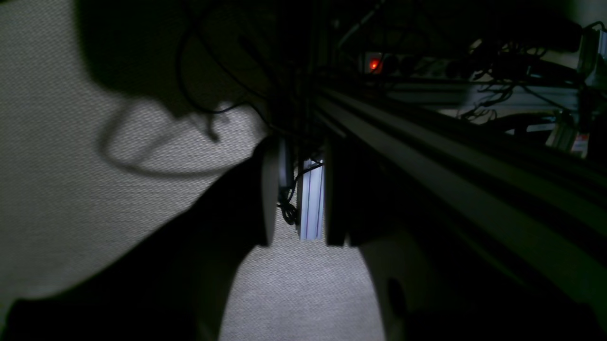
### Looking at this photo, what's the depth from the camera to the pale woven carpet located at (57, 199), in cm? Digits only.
63.8

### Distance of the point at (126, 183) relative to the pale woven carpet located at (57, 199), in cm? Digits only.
17.4

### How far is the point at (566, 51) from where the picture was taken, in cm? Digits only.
64.0

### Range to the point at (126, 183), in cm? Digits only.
65.2

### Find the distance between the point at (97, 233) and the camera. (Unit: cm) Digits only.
69.1

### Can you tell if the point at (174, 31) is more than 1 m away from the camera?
No.

